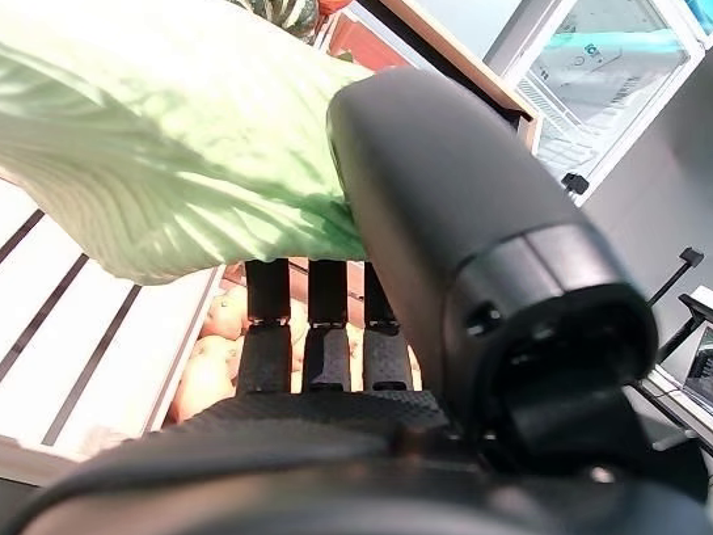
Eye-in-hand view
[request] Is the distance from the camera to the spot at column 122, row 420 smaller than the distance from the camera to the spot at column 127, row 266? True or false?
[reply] false
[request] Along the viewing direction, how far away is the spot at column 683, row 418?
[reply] About 1.150 m.
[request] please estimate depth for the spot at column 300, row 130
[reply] Looks like 0.136 m.
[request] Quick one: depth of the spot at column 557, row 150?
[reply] 1.570 m or so.
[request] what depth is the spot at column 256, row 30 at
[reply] It's about 0.138 m away.
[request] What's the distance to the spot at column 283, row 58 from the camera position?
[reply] 0.139 m from the camera.
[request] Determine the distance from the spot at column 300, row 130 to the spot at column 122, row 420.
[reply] I'd say 0.476 m.
